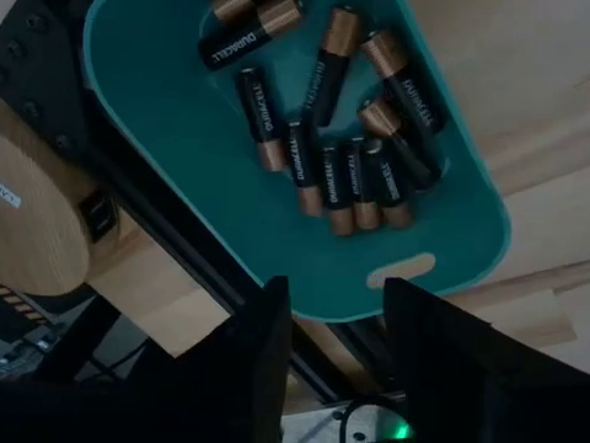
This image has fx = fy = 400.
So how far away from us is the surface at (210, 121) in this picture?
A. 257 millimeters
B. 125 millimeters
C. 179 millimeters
C.
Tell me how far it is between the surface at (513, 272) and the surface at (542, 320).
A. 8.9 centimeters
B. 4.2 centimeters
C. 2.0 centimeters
B.
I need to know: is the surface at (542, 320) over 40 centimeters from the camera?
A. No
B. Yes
A.
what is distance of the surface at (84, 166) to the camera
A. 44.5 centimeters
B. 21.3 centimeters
B.
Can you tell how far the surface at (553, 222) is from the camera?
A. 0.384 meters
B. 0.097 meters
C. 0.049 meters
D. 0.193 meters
D.
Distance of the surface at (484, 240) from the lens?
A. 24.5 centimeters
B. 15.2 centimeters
B.
